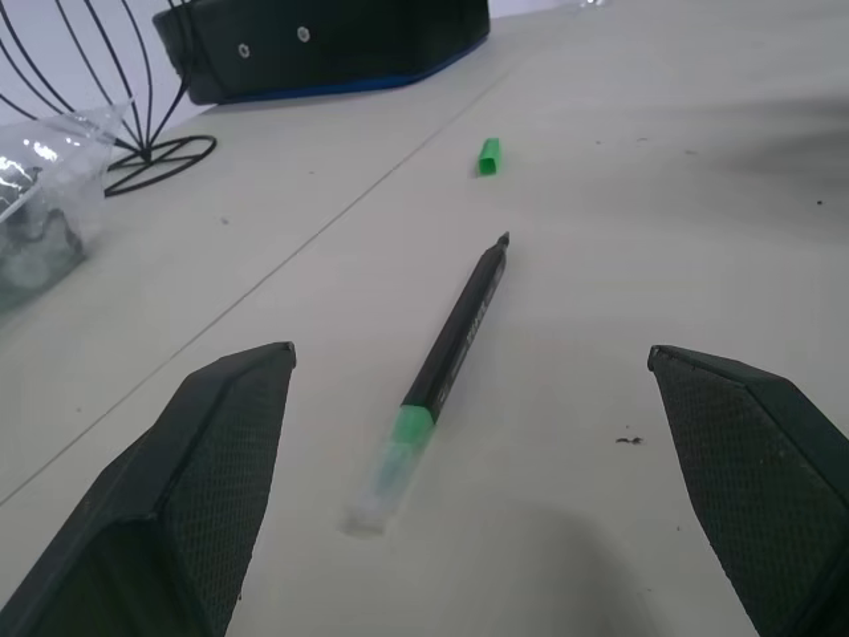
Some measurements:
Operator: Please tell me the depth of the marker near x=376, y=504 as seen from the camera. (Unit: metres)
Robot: 0.138
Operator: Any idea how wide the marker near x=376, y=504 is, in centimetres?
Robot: 1.1
